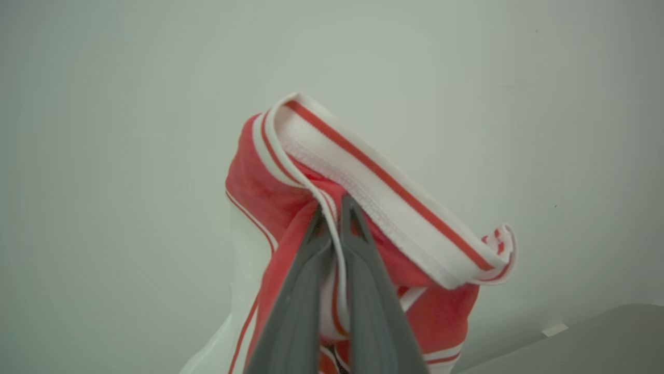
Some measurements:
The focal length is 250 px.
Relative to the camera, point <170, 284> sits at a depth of 18 in.
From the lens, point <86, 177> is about 16 in away.
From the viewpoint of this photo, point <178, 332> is 18 in away.
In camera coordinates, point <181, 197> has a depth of 17 in.
